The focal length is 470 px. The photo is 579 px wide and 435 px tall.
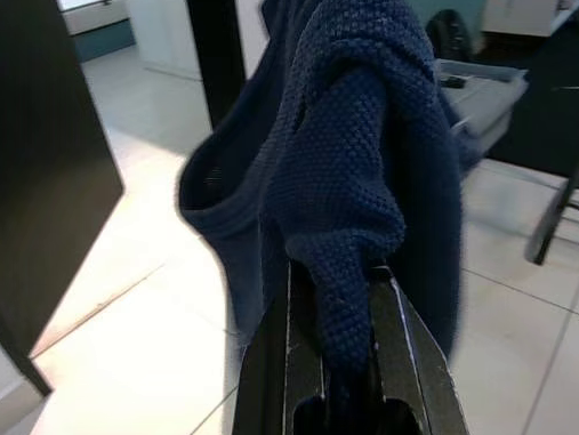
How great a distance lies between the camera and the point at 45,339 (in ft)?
3.650

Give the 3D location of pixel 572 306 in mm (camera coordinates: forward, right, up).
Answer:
(1134, 701, -220)

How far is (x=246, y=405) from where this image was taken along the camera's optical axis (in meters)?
0.066

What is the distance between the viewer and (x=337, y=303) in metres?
0.072

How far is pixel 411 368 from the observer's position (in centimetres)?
6.7

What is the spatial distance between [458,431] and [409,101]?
5.3cm

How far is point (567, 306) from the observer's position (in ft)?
3.723

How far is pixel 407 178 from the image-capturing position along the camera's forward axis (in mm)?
90

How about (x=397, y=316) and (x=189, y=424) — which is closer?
(x=397, y=316)

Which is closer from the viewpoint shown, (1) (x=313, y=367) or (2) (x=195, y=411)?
(1) (x=313, y=367)

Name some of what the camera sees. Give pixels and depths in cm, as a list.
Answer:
- knit (358, 182): 7.8 cm

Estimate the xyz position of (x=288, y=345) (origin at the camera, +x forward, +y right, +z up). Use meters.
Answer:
(0.070, 0.000, -0.019)

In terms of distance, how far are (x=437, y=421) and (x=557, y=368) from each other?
3.759ft

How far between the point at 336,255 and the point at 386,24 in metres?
0.041

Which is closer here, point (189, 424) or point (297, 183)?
point (297, 183)

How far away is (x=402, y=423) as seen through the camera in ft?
0.213

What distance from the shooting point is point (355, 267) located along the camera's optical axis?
76mm
